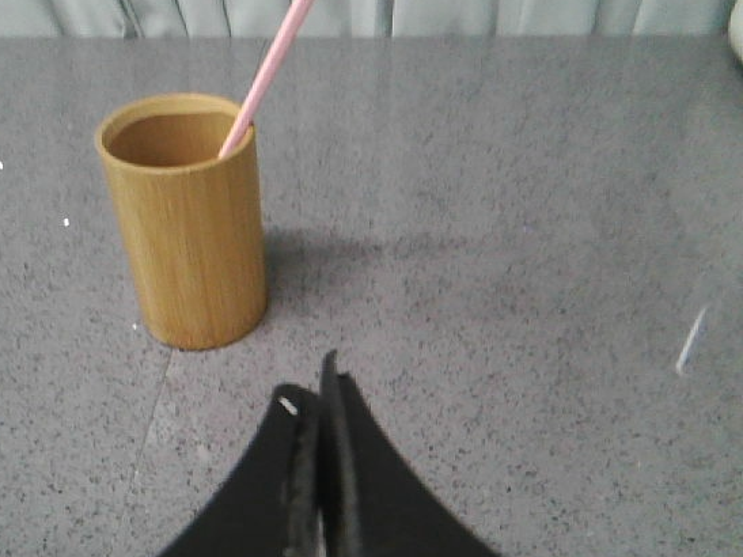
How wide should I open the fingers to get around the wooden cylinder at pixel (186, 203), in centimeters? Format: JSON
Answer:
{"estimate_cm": 7.6}
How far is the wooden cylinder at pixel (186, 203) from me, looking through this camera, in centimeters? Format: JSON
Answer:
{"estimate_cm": 32.9}
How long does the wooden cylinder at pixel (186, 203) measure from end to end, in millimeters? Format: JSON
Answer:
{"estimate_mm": 147}
